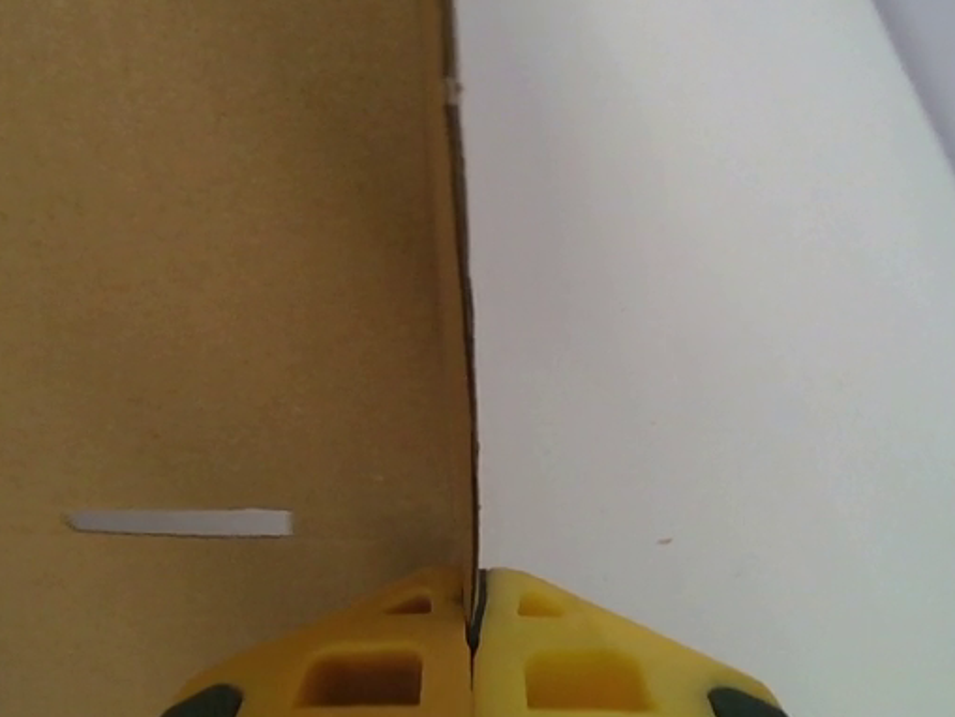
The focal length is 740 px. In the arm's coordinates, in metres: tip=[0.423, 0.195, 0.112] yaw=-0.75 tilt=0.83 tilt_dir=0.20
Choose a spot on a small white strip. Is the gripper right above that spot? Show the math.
Small white strip: at (194, 524)
Spot straight below the gripper: (268, 556)
Gap right in the image ≈ -0.022 m
Gap up in the image ≈ 0.009 m
Image right, in the arm's axes = (cos(yaw), sin(yaw)) = (cos(-0.75), sin(-0.75)) = (0.732, -0.682)
Image up, in the arm's axes = (-sin(yaw), cos(yaw)) = (0.682, 0.732)
Move = gap right · image right + gap up · image up = -0.022 · (0.732, -0.682) + 0.009 · (0.682, 0.732) = (-0.010, 0.022) m
Goal = tip + move = (0.423, 0.195) + (-0.010, 0.022) = (0.413, 0.217) m
Distance to move = √((-0.010)² + 0.022²) = 0.024 m
Lined up (within 0.02 m)? 0.024 ≥ 0.02, so no
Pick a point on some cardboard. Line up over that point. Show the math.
Cardboard: at (136, 235)
Spot straight below the gripper: (268, 556)
Gap right in the image ≈ -0.039 m
Gap up in the image ≈ 0.059 m
Image right, in the arm's axes = (cos(yaw), sin(yaw)) = (cos(-0.75), sin(-0.75)) = (0.732, -0.682)
Image up, in the arm's axes = (-sin(yaw), cos(yaw)) = (0.682, 0.732)
Move = gap right · image right + gap up · image up = -0.039 · (0.732, -0.682) + 0.059 · (0.682, 0.732) = (0.012, 0.070) m
Goal = tip + move = (0.423, 0.195) + (0.012, 0.070) = (0.435, 0.265) m
Distance to move = √(0.012² + 0.070²) = 0.071 m
Lined up before the move (within 0.02 m)? 0.071 ≥ 0.02, so no
